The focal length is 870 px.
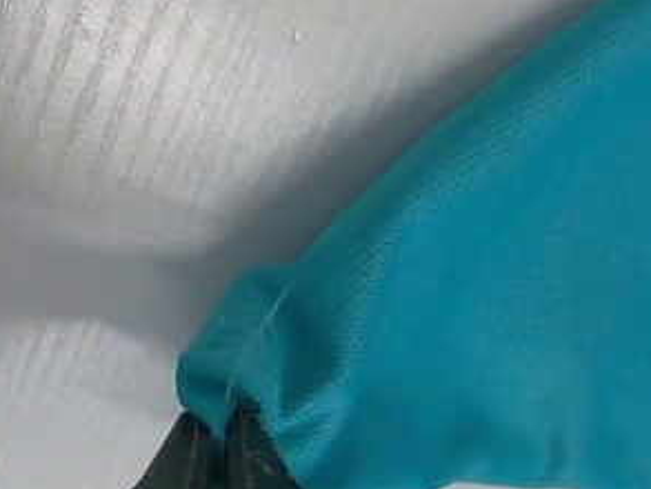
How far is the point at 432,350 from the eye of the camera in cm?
18.9

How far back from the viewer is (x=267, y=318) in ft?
0.527

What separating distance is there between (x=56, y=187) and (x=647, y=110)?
0.407ft

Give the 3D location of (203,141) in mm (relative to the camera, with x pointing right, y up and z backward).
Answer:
(-22, 18, -155)

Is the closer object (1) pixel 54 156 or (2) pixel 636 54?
(1) pixel 54 156

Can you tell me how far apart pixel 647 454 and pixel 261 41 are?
153mm

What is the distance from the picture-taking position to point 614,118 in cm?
19.0

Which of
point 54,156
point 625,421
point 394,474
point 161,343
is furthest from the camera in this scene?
point 625,421

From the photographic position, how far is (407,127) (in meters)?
0.175

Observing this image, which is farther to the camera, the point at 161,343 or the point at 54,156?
the point at 161,343

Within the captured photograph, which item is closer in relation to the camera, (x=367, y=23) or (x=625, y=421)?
(x=367, y=23)

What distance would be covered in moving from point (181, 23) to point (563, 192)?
0.091 m

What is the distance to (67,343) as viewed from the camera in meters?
0.157

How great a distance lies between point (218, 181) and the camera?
0.160 metres

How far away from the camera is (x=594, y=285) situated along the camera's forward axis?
0.206 meters

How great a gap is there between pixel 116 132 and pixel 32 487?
0.074 meters

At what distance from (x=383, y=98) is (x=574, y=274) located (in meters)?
0.065

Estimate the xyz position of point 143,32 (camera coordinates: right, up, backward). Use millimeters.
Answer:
(-30, 34, -143)

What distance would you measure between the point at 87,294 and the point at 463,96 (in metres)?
0.083

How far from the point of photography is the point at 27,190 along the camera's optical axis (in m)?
0.143

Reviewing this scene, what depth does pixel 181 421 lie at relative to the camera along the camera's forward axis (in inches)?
5.28

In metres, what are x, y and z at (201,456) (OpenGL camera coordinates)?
(-0.017, -0.029, -0.115)

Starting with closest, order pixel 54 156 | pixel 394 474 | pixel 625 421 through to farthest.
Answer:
1. pixel 54 156
2. pixel 394 474
3. pixel 625 421
